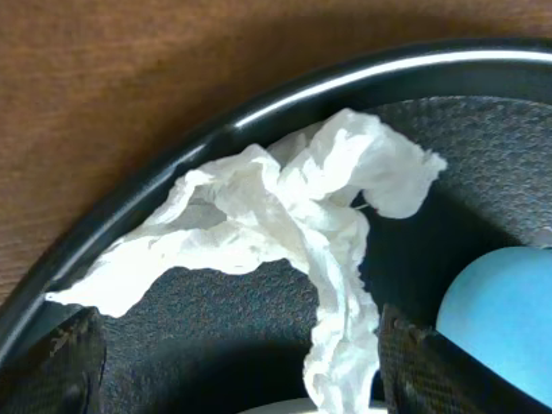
Is the shallow black tray at (524, 105) to the right or left of the gripper in the image? Answer: right
Horizontal direction for moving the white napkin at (254, 211) to the shallow black tray at (524, 105)? (left/right) Answer: right
Moving the shallow black tray at (524, 105) toward the white napkin at (254, 211): up or down, as seen in the picture? Answer: down
